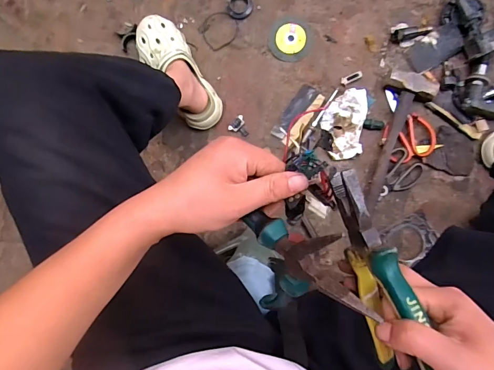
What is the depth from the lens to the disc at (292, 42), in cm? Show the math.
Edges: (289, 17), (289, 62)
Actual span across the view ≈ 10.1 cm
Apparent span = 62 − 17 = 45 px
Focal length ≈ 370 px
Depth = focal length × actual span ÷ apparent span = 370 × 10.1 ÷ 45 = 83.0 cm
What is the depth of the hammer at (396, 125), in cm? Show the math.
Edges: (436, 83), (368, 211)
Actual span across the view ≈ 31.0 cm
Apparent span = √((436 − 368)² + (211 − 83)²) = 145 px
Depth = focal length × actual span ÷ apparent span = 370 × 31.0 ÷ 145 = 79.1 cm
